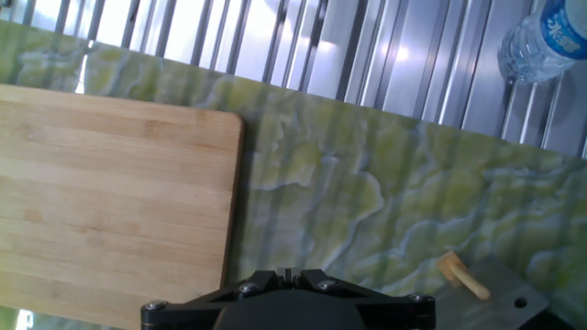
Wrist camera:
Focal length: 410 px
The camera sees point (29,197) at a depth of 442mm.
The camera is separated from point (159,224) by 428mm.
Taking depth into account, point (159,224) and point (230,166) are 96mm apart.
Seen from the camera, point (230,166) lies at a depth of 422mm.
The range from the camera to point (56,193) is 439mm.
